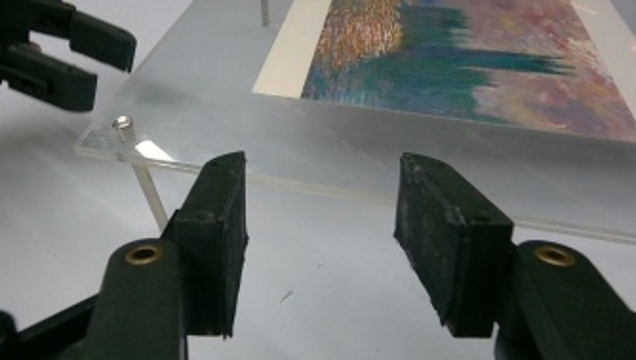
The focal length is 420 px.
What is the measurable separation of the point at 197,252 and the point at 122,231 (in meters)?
0.165

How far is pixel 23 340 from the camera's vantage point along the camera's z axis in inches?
2.25

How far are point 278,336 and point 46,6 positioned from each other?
0.717 ft

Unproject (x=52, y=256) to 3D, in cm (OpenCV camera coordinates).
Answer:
(-13.9, 4.0, 20.8)

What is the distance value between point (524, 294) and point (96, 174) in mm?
250

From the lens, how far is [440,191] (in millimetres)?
83

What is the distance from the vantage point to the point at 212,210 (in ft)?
0.241

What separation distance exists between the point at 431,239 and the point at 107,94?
1.018 feet

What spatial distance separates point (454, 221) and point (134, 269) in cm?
5.4

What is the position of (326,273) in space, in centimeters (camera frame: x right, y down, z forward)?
(0.3, 4.0, 18.3)

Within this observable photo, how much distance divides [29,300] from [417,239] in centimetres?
19.4

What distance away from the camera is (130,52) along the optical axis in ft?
0.762

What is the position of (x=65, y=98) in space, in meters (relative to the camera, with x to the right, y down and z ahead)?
(-0.119, -0.039, 0.185)

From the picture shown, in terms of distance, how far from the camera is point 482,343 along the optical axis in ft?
0.510

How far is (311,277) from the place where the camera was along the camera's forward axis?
182 millimetres

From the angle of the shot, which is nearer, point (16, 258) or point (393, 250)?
point (393, 250)

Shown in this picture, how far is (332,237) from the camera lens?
0.195 m

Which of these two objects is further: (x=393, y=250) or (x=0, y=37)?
(x=0, y=37)

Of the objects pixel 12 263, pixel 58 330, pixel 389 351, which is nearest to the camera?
pixel 58 330

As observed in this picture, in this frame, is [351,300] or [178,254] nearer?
[178,254]

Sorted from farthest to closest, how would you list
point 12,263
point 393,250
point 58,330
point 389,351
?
point 12,263, point 393,250, point 389,351, point 58,330

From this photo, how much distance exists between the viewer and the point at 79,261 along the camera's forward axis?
0.203m

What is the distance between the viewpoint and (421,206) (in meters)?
0.088
